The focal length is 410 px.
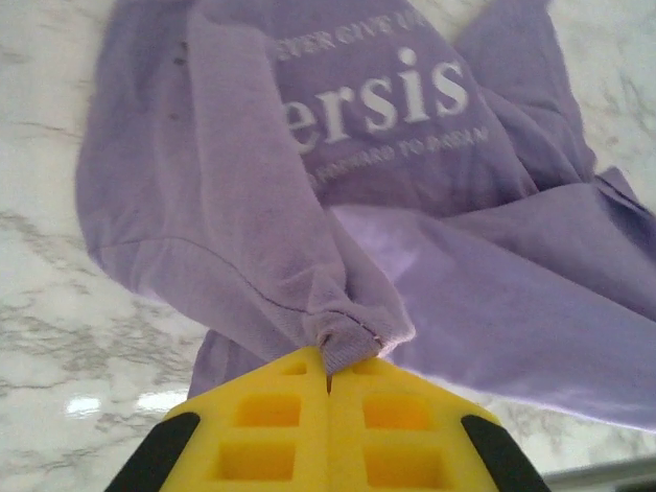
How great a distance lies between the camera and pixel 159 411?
258 millimetres

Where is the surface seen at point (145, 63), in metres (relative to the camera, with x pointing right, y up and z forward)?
(-0.107, 0.107, 0.237)

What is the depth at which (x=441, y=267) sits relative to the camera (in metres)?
0.28

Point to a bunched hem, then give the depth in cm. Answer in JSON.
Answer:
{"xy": [353, 334], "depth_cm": 8.4}

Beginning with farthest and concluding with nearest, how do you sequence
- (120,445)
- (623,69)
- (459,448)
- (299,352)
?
(623,69), (120,445), (299,352), (459,448)

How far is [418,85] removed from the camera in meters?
0.27

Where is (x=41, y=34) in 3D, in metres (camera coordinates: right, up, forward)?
(-0.160, 0.118, 0.224)

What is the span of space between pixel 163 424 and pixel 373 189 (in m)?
0.23

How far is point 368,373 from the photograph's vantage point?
0.263ft

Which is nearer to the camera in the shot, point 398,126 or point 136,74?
point 136,74

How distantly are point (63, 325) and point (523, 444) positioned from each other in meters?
0.38

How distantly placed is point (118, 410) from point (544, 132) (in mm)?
366

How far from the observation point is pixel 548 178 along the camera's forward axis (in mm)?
328

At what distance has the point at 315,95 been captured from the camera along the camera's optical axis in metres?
0.26

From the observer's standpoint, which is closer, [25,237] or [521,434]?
[25,237]

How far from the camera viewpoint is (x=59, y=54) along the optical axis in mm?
228

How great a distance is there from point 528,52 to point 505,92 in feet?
0.15

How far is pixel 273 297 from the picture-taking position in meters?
0.13
